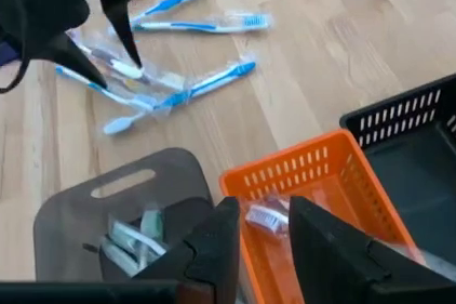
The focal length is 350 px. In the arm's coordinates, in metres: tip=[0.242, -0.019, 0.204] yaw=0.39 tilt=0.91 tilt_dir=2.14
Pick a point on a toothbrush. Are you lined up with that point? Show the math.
Toothbrush: pixel (235, 23)
Where the gripper would land if lowered straight down: (299, 298)
Error right in the picture ≈ -0.047 m
Error up in the picture ≈ 0.319 m
Picture right, in the arm's axes = (cos(yaw), sin(yaw)) = (cos(0.39), sin(0.39)) = (0.925, 0.380)
Picture up, in the arm's axes = (-sin(yaw), cos(yaw)) = (-0.380, 0.925)
Move = error right × picture right + error up × picture up = -0.047 × (0.925, 0.380) + 0.319 × (-0.380, 0.925) = (-0.165, 0.277) m
New position = tip + move = (0.242, -0.019) + (-0.165, 0.277) = (0.077, 0.258) m
Length of the move = √((-0.165)² + 0.277²) = 0.322 m
Lined up (within 0.02 m)? 0.322 ≥ 0.02, so no
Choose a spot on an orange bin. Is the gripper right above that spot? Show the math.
Orange bin: pixel (319, 170)
Where the gripper would land if lowered straight down: (299, 298)
Error right in the picture ≈ 0.028 m
Error up in the picture ≈ 0.100 m
Picture right, in the arm's axes = (cos(yaw), sin(yaw)) = (cos(0.39), sin(0.39)) = (0.925, 0.380)
Picture up, in the arm's axes = (-sin(yaw), cos(yaw)) = (-0.380, 0.925)
Move = error right × picture right + error up × picture up = 0.028 × (0.925, 0.380) + 0.100 × (-0.380, 0.925) = (-0.012, 0.103) m
New position = tip + move = (0.242, -0.019) + (-0.012, 0.103) = (0.230, 0.084) m
Length of the move = √((-0.012)² + 0.103²) = 0.104 m
Lined up (within 0.02 m)? 0.104 ≥ 0.02, so no
